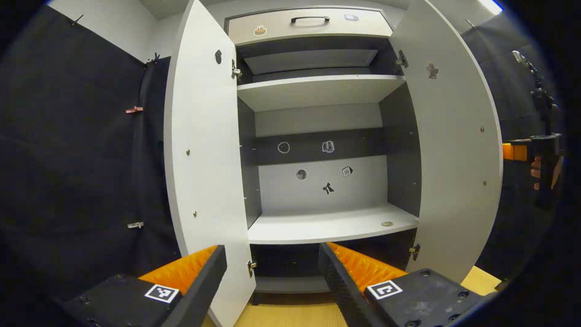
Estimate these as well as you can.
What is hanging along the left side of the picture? A large black cloth is hanging there, held by clips.
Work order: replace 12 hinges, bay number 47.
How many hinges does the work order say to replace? 12 hinges
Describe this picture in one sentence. A wide-angle view from a gripper shows a white and dark grey cabinet with both doors open and nearly empty shelves, with black cloth hanging on either side.
What is the distance between the camera and the cabinet at (328,225) (mm)? Reply in plain English. Approximately 562 mm.
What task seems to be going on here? Opening or closing a cabinet
